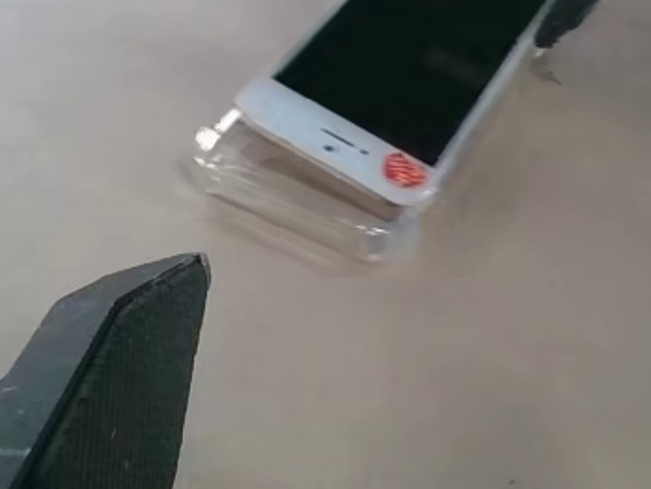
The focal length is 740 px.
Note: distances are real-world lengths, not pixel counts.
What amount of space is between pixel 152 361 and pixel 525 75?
177 millimetres

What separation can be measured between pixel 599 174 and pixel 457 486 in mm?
102

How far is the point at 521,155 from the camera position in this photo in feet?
0.654

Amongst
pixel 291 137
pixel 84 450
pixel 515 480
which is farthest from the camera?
pixel 291 137

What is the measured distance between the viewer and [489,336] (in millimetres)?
156

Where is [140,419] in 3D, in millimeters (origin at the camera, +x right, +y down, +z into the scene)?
(-19, 18, 78)

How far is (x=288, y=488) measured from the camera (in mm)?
131

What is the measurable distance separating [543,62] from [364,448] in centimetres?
14.8

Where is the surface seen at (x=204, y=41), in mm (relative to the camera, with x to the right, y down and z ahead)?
(-35, -59, 220)

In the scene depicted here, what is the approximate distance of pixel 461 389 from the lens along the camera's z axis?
0.483ft

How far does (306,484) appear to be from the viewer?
131 mm

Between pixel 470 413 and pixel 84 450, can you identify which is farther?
pixel 470 413

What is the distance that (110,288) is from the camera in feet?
0.270

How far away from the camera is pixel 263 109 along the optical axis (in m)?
0.187

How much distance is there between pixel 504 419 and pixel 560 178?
3.07 inches

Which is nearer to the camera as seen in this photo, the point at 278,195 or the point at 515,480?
the point at 515,480

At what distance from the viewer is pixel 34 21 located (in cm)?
21.7

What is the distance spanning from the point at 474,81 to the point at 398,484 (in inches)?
4.63

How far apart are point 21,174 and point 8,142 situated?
0.012 metres

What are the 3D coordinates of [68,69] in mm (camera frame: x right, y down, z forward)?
(-68, -47, 203)

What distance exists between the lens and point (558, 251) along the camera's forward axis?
0.175 m

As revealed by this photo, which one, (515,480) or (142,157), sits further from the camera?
(142,157)

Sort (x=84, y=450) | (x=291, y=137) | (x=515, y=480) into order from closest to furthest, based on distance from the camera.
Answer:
(x=84, y=450), (x=515, y=480), (x=291, y=137)
